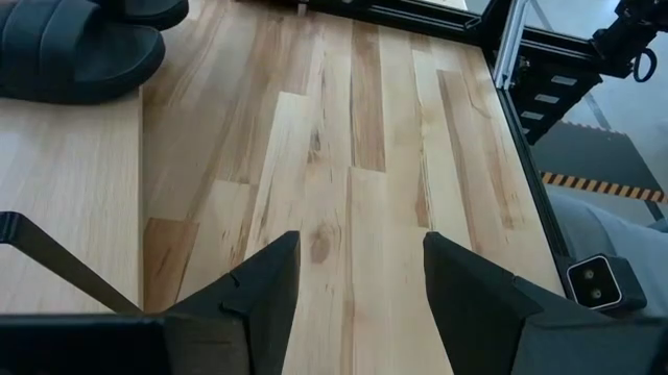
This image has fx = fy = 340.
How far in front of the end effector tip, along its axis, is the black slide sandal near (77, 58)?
around 213 mm
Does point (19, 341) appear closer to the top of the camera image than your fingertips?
no
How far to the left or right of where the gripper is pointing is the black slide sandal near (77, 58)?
234 mm to the left
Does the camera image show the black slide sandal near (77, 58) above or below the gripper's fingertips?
above
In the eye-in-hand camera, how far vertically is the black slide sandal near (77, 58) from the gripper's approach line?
64 mm up
